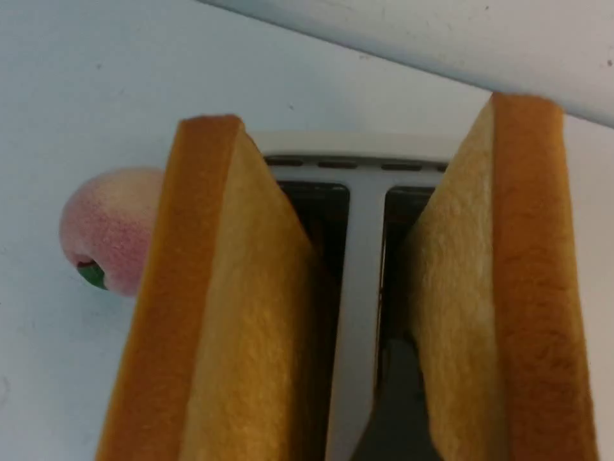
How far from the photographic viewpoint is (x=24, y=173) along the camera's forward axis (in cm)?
37.1

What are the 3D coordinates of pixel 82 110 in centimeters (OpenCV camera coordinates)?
(-15.0, -8.0, 39.0)

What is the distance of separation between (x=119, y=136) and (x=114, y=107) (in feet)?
0.083

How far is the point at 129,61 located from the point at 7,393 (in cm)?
23.1

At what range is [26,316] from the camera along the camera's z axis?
13.12 inches

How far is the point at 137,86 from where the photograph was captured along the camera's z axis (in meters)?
0.398

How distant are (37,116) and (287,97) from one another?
0.168 metres

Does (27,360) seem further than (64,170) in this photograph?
No

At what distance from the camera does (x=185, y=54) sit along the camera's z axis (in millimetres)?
413

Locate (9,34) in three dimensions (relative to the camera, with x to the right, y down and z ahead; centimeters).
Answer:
(-21.6, -14.2, 42.4)

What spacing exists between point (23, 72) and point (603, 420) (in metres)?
0.433

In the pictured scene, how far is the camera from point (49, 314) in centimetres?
33.4

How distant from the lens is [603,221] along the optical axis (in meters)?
0.398

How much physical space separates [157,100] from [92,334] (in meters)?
0.161

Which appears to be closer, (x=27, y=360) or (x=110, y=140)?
(x=27, y=360)

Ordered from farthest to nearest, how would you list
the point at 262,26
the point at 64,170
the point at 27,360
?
the point at 262,26, the point at 64,170, the point at 27,360

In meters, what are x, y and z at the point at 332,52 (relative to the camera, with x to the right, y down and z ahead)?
(0.019, -0.128, 0.421)

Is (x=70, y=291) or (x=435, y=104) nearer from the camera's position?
(x=70, y=291)

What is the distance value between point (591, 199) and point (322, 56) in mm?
215

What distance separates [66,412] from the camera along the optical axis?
311mm

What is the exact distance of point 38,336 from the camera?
329 mm

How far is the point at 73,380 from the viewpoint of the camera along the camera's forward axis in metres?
0.318

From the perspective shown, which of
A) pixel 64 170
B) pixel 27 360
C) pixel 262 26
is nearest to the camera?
pixel 27 360
